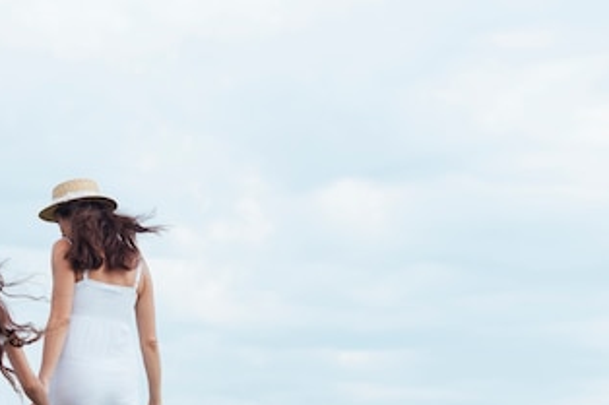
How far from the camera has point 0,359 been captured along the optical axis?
30.7ft

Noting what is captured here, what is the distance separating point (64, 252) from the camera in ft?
31.7

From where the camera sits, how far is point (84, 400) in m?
9.59

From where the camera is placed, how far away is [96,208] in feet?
32.2

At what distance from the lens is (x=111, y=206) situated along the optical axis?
391 inches
